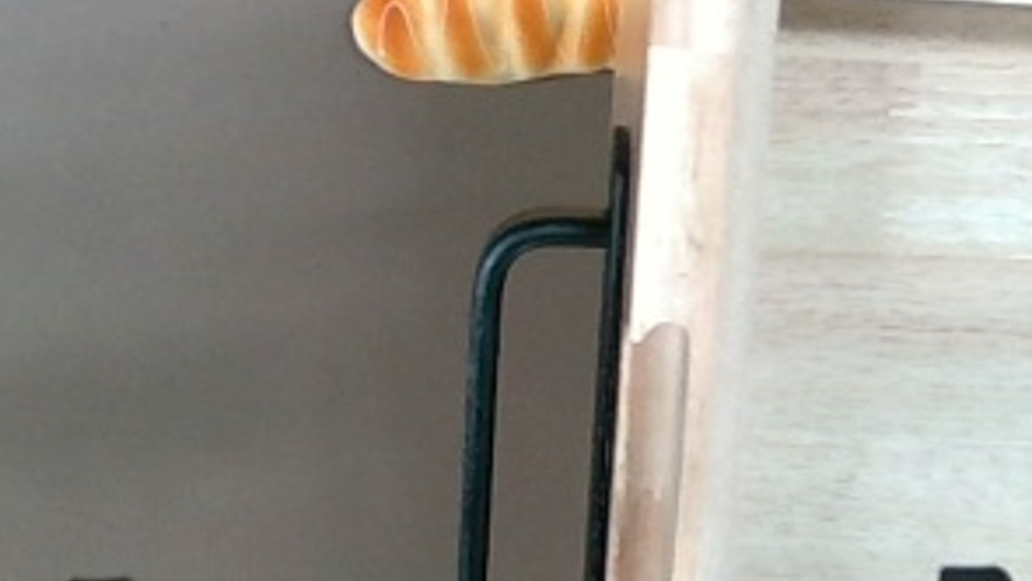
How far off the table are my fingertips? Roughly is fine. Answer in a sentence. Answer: I'd estimate 413 mm.
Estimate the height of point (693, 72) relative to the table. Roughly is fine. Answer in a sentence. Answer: Its height is 308 mm.
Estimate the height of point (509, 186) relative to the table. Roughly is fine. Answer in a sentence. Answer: Its height is 0 mm.
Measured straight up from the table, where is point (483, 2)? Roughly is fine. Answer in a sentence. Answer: Its height is 36 mm.
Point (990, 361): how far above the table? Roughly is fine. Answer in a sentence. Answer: It's 211 mm up.
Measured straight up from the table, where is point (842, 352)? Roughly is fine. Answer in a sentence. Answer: It's 211 mm up.
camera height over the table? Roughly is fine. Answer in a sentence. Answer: The camera is at 569 mm.
